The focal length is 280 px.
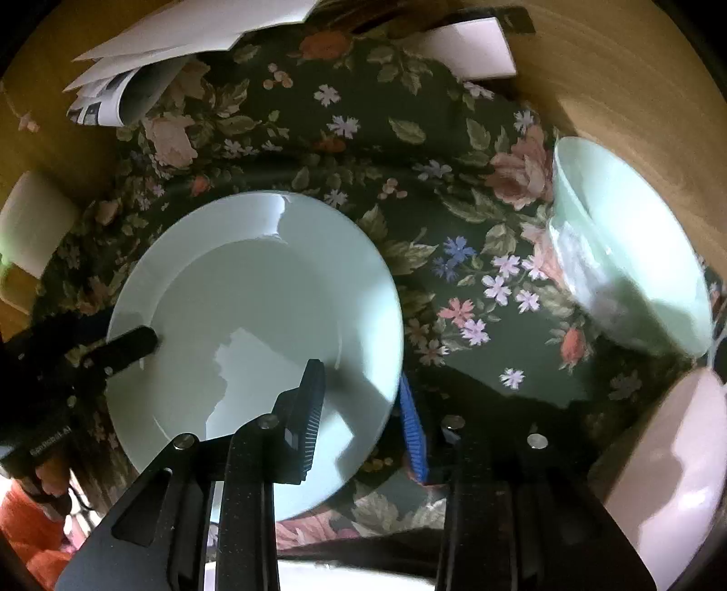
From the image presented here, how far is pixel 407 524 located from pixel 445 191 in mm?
178

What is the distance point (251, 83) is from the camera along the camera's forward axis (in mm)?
101

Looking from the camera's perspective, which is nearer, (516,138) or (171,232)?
(516,138)

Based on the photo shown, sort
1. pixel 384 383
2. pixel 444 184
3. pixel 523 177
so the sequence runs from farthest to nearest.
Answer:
pixel 444 184 > pixel 523 177 > pixel 384 383

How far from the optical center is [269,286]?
147 millimetres

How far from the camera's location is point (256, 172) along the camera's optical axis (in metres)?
0.175

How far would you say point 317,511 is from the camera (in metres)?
0.101

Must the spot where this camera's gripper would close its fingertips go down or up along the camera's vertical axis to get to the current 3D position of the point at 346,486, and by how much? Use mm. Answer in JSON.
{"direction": "down", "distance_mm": 47}

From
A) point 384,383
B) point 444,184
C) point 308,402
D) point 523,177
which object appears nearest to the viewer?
point 308,402

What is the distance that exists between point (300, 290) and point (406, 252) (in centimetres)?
5.8

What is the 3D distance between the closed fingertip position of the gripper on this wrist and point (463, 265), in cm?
7.7

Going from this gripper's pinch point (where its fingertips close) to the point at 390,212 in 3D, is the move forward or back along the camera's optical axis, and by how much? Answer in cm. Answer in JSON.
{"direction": "forward", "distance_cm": 2.5}

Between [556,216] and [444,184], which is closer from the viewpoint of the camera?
[556,216]

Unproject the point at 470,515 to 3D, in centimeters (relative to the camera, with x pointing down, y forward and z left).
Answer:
(4.4, 4.2, -2.4)

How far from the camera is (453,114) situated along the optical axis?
106 millimetres

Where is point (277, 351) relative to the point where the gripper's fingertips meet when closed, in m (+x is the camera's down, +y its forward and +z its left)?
(-0.012, 0.004, 0.040)

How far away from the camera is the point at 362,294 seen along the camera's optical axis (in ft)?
0.416

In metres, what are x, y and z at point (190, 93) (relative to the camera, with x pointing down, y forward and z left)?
(-0.118, 0.105, 0.094)

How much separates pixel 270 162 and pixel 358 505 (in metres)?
0.204

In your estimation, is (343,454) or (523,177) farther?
(523,177)

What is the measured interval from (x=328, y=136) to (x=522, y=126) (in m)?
0.104

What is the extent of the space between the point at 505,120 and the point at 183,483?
19.0 centimetres

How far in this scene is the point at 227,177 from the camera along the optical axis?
182 mm

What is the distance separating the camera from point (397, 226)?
15.0 centimetres

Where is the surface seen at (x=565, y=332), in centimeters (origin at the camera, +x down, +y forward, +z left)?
(1.6, 11.4, -10.8)

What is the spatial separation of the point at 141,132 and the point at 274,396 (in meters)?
0.212

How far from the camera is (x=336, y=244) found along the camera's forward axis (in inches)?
5.44
